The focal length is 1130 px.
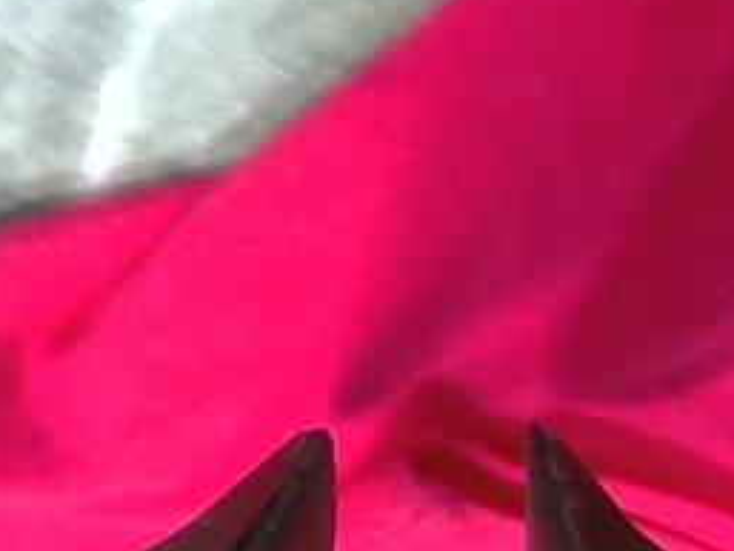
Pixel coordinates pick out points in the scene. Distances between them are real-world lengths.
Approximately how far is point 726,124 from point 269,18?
0.06m

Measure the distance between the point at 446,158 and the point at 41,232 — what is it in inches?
2.35

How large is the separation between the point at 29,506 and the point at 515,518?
0.08 metres

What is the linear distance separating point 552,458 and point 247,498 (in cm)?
3.7

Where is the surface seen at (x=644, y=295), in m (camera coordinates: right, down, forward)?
(0.037, 0.003, 0.149)

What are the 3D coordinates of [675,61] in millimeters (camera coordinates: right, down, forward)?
(37, -26, 134)

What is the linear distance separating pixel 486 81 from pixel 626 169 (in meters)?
0.02

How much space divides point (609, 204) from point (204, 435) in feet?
0.23

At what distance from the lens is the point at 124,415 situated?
0.17 meters

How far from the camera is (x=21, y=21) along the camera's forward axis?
0.486ft

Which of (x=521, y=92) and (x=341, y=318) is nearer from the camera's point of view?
(x=521, y=92)

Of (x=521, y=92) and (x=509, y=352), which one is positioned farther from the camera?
(x=509, y=352)

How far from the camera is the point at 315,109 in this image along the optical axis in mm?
146

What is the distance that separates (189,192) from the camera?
0.16 m

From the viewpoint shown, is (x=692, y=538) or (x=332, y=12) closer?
(x=332, y=12)

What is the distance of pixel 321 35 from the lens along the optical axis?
5.62 inches

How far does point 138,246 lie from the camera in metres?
0.16

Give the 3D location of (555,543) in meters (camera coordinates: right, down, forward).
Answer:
(0.018, 0.026, 0.106)

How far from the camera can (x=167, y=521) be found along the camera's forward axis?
0.19 m

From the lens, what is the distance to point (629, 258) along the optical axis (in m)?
0.15

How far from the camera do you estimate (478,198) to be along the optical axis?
0.481 ft
